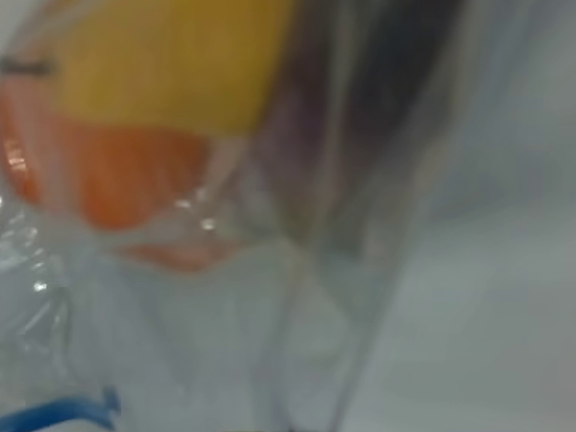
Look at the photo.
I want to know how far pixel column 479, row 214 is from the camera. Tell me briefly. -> Close to 20.1 centimetres.
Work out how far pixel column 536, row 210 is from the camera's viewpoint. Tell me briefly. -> 18.7 centimetres from the camera.
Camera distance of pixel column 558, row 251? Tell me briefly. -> Somewhere near 18.2 centimetres.
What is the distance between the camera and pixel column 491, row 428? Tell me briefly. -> Maybe 19.3 centimetres.
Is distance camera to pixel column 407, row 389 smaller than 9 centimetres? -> no
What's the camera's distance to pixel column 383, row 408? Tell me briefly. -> Estimated at 22.2 centimetres.
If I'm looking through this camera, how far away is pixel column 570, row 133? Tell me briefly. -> Depth: 18.2 centimetres.
